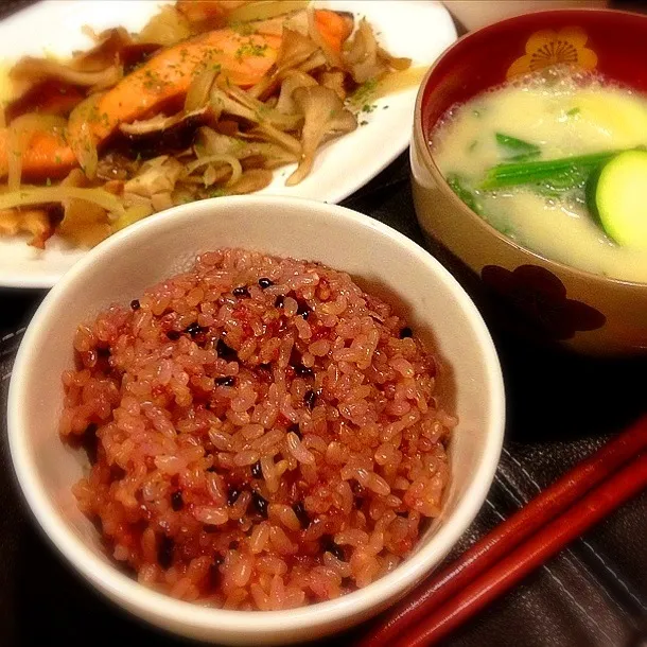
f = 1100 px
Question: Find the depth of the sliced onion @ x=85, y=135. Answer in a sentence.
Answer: The distance from the camera to the sliced onion @ x=85, y=135 is 15.1 in.

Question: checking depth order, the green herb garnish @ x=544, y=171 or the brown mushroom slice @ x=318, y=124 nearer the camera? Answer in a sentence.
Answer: In the depth comparison of the green herb garnish @ x=544, y=171 and the brown mushroom slice @ x=318, y=124, the closer one is the green herb garnish.

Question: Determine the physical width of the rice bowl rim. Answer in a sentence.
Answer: From the image, the width of the rice bowl rim is estimated at 4.2 in.

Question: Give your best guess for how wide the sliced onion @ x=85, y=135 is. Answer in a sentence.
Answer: The physical width of the sliced onion @ x=85, y=135 comes out to 0.3 in.

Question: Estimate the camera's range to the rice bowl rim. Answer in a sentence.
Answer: The depth of the rice bowl rim is 9.1 in.

